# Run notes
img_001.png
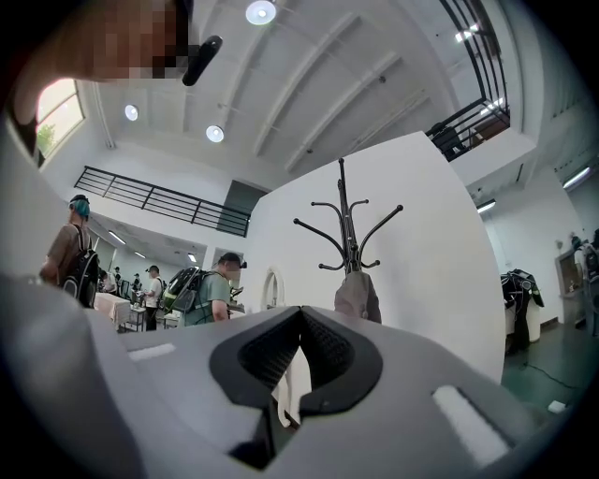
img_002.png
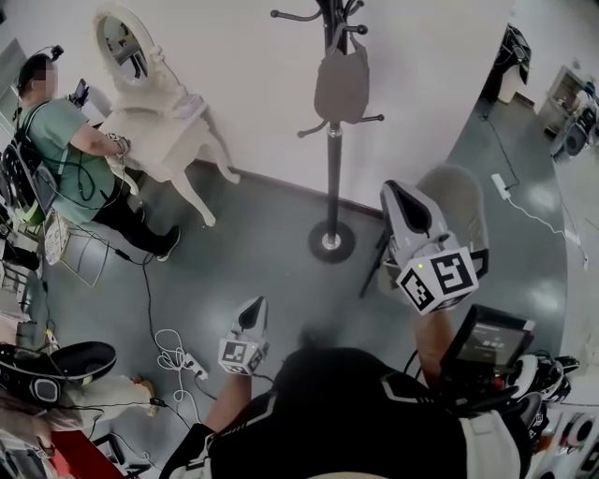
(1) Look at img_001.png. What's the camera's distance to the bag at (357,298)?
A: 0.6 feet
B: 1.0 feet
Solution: B
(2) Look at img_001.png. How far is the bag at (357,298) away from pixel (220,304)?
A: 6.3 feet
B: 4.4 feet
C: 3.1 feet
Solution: C
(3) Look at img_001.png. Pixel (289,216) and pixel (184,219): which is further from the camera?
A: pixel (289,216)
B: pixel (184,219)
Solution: B
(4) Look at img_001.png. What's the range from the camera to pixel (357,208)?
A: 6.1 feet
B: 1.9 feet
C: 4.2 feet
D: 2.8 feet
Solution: D
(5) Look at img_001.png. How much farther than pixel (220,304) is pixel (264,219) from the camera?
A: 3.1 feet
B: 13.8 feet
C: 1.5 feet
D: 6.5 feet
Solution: D
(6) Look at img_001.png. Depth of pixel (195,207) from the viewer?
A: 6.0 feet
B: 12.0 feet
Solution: B
